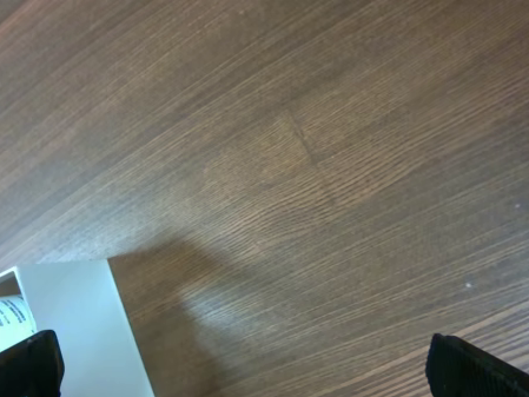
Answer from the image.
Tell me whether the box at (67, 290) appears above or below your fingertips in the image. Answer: above
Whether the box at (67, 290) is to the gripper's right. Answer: nope
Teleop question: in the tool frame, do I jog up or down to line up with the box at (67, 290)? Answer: down
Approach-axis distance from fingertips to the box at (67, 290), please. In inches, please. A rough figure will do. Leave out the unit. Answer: 7
